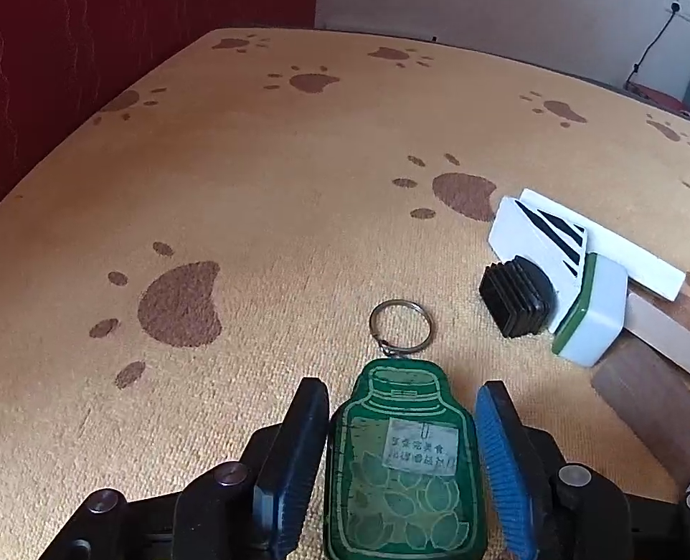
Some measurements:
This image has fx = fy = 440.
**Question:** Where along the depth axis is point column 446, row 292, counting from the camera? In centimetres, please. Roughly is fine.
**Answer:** 18 cm.

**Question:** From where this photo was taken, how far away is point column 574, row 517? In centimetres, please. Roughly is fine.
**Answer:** Its depth is about 6 cm.

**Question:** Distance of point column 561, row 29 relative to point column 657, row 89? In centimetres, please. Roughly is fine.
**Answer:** The distance is about 49 cm.

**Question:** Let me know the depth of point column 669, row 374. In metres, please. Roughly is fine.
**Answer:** 0.14 m or so.

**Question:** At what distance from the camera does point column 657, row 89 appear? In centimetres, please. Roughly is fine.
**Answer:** It's roughly 132 cm from the lens.

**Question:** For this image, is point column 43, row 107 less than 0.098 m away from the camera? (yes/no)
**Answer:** no

